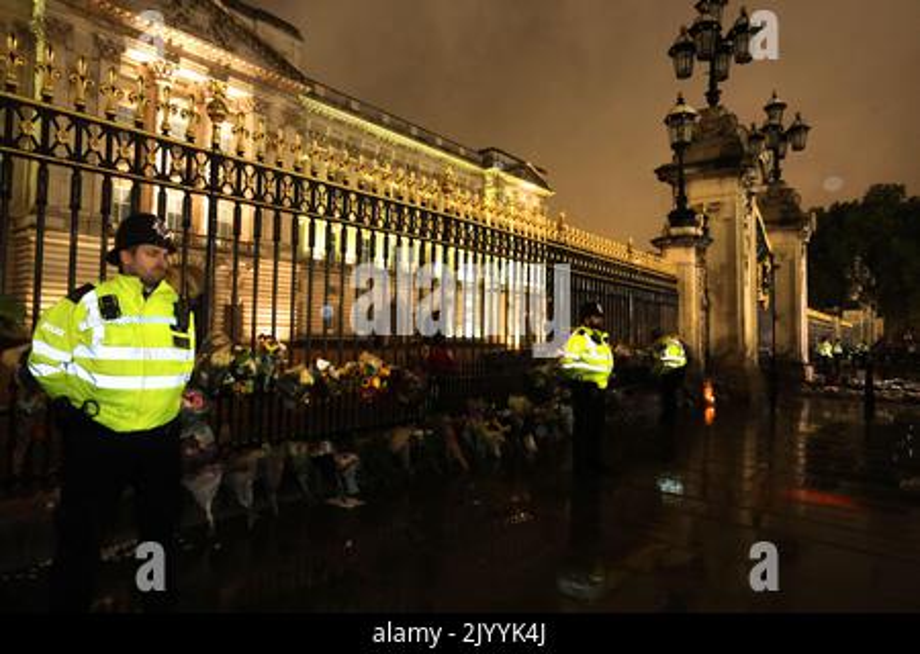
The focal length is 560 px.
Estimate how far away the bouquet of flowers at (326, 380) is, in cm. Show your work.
Opposite edges: (321, 357), (322, 399)
Actual size: about 39.5 cm
Size in the image = sqrt((322 - 321)^2 + (399 - 357)^2) = 42 px
Depth = focal length * actual size / size in the image = 560 * 39.5 / 42 = 526.7 cm
